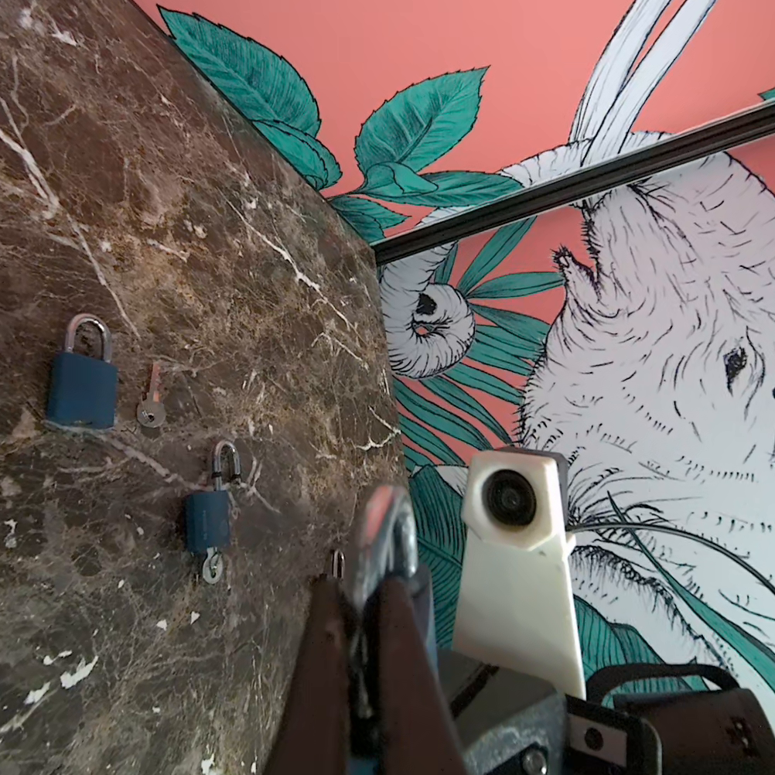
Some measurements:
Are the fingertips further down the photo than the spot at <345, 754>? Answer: No.
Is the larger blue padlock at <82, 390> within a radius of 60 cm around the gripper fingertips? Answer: yes
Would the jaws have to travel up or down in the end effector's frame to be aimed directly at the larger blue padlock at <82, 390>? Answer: The gripper should go down.
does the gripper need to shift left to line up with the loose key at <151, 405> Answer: yes
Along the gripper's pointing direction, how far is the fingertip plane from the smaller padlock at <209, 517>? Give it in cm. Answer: About 20.1 cm.
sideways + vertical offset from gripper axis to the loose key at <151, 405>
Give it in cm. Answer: Shift 14.5 cm left and 12.1 cm down.
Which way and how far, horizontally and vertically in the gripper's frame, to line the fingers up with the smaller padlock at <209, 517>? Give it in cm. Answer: Go 10.9 cm left and 19.1 cm down.
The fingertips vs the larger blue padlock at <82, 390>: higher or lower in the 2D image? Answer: In the 2D image, the fingertips appear lower than the larger blue padlock at <82, 390>.
